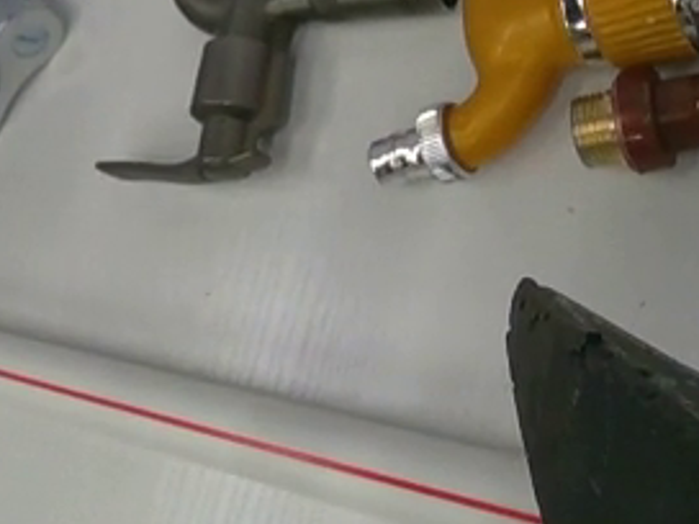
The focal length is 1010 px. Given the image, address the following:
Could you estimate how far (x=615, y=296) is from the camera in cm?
27.8

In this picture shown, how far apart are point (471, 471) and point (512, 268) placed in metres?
0.06

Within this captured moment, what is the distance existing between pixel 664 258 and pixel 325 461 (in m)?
0.11

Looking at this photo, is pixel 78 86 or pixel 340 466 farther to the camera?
pixel 78 86

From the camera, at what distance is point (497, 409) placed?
289 millimetres

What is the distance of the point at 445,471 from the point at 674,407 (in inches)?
6.99

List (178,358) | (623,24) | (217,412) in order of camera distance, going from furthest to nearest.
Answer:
(178,358)
(217,412)
(623,24)

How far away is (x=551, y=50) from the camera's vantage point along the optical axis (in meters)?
0.27

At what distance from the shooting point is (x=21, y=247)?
391mm

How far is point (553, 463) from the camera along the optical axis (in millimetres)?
133

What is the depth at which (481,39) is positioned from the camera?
283mm

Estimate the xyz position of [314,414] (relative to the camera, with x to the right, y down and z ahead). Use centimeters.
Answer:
(-1.1, 4.4, 30.1)

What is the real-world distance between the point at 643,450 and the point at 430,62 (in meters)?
0.22

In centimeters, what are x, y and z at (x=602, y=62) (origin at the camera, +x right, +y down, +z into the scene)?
(6.7, -5.4, 27.4)

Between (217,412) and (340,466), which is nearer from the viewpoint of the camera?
(340,466)

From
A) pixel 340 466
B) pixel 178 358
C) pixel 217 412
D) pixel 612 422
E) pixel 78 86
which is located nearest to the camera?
pixel 612 422

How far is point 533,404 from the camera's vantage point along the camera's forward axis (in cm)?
14.2

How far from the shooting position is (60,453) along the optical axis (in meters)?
0.36

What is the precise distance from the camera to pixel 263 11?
12.84 inches

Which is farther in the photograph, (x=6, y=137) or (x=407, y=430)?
(x=6, y=137)

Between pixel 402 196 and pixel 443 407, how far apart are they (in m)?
0.06

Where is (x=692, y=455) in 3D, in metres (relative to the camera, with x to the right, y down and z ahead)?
(0.030, 0.017, 0.095)

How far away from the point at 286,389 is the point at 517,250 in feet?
0.28
